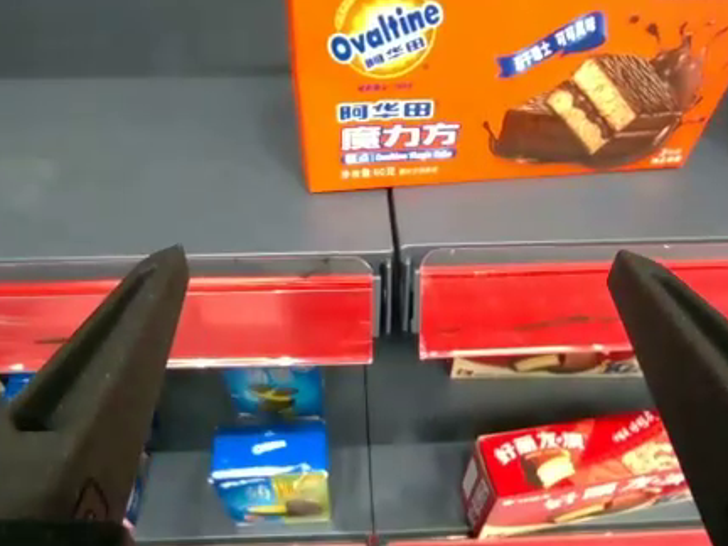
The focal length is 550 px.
farther one between the point at 656,374 and the orange box at 518,81 = the orange box at 518,81
the point at 292,447 distance from viewpoint = 47.5 centimetres
distance camera to the point at 688,326 = 9.7 centimetres
3D dist the orange box at 518,81 to the point at 95,454 = 21.7 centimetres
